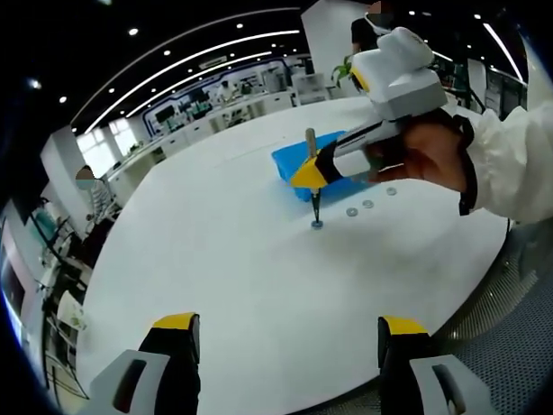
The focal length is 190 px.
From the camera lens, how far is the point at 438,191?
0.748 feet

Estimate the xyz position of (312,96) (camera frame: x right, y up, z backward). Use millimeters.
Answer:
(482, 1629, -2418)

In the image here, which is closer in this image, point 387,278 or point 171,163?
point 387,278

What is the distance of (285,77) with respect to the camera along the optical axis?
9.387ft

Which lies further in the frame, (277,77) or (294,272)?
(277,77)

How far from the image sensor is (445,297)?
0.117 m

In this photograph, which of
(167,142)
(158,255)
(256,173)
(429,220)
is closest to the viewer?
(429,220)

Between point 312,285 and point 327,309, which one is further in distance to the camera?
point 312,285

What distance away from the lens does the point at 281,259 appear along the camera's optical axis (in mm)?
220

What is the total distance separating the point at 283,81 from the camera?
285.4 centimetres

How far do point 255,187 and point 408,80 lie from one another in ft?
1.029

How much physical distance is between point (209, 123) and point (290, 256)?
8.597ft

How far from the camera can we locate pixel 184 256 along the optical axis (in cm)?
27.0

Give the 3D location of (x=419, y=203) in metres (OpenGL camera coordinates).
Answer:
(0.208, 0.011, -0.222)

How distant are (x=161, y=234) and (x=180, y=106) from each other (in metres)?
5.760

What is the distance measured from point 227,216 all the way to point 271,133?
0.433 metres

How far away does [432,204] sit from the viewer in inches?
8.36

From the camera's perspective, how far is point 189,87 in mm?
4431

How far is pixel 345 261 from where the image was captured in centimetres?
19.2

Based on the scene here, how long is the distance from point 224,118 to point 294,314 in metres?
4.509

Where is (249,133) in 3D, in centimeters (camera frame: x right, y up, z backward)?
(-11.1, 30.1, -73.3)

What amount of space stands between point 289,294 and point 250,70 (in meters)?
6.079

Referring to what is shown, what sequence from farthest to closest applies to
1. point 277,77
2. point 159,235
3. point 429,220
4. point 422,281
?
1. point 277,77
2. point 159,235
3. point 429,220
4. point 422,281
